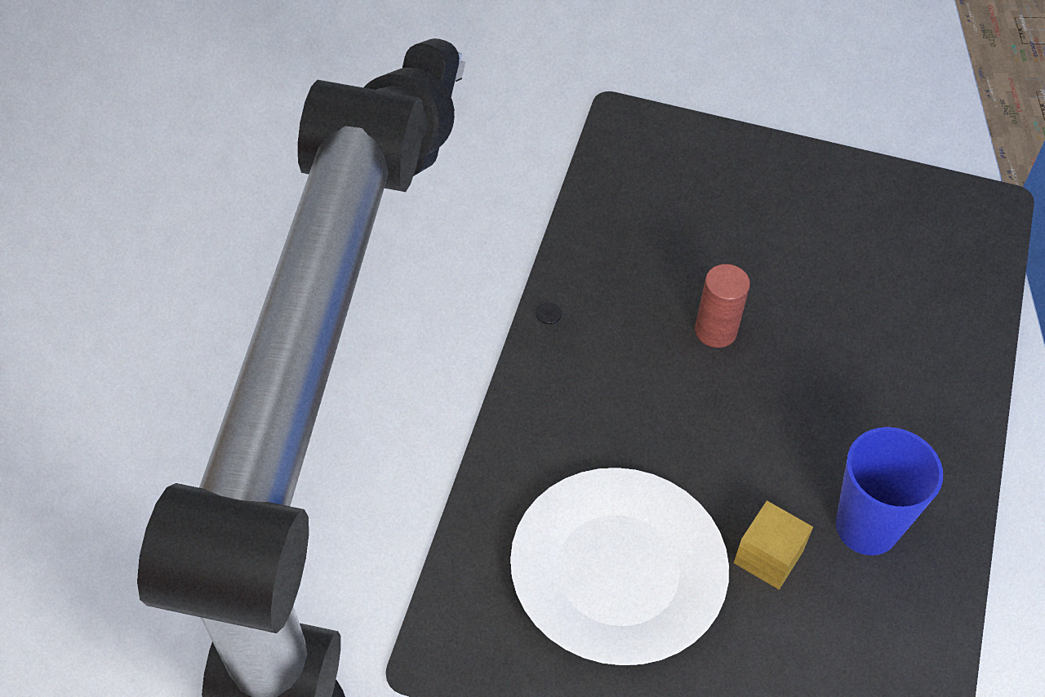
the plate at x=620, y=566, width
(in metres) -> 0.17m.
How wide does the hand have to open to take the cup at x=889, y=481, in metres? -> 0.07m.
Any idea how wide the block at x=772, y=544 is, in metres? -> 0.04m.
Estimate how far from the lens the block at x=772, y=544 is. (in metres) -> 1.17m.
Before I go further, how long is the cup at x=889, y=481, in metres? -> 0.10m.
